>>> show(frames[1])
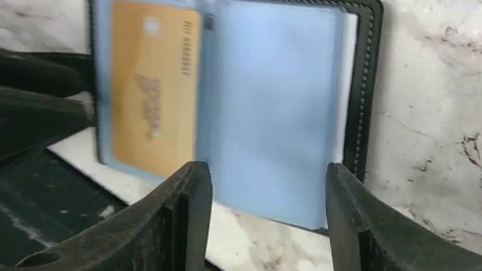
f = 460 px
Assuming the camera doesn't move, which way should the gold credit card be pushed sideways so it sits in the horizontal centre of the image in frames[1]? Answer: Right
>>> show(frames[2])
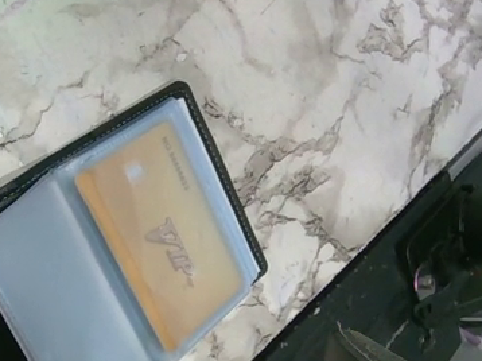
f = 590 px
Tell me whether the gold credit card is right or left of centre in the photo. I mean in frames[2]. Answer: Left
